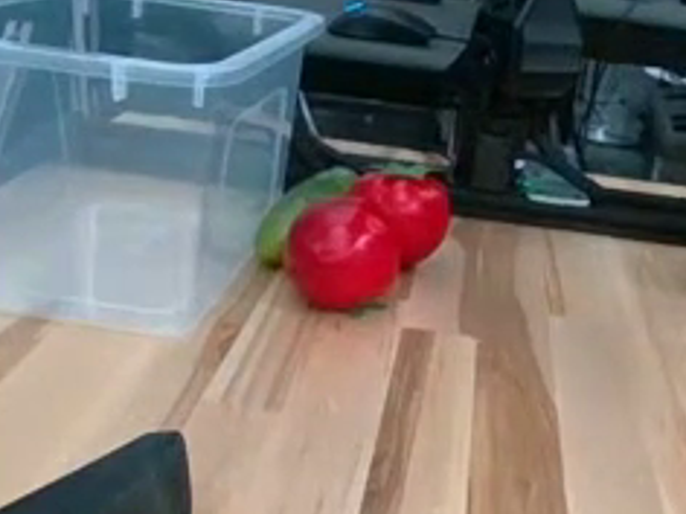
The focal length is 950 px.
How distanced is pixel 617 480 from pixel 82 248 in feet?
0.95

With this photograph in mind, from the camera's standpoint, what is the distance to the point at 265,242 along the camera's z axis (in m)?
0.60

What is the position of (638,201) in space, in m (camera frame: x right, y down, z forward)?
(0.252, -0.047, 0.782)

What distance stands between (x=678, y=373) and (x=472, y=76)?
11.96 inches

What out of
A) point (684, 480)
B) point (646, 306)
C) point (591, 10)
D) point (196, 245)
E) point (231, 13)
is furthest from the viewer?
point (591, 10)

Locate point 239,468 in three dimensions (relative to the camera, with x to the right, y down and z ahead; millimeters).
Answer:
(-43, 92, 407)

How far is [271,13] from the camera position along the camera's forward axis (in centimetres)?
66.1

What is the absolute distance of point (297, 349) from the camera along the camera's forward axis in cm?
51.6

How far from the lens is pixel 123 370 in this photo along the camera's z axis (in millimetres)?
481

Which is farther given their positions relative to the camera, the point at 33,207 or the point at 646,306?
the point at 646,306

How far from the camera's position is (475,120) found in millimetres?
735

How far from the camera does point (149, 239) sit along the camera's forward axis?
0.49 metres

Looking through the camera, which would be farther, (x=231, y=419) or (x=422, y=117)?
(x=422, y=117)

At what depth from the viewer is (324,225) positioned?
0.55 metres

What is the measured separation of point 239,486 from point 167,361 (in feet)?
0.38

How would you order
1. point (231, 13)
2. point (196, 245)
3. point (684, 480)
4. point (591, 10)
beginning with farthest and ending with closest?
point (591, 10), point (231, 13), point (196, 245), point (684, 480)

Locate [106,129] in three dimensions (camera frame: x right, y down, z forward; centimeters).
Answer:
(-11.0, -6.0, 46.1)

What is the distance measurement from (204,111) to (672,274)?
392mm

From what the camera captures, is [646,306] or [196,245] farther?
[646,306]

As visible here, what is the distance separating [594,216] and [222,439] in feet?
1.40

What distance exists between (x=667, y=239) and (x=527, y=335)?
250 millimetres

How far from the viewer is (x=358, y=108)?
3.633 feet

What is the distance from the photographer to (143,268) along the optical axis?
49.6 cm
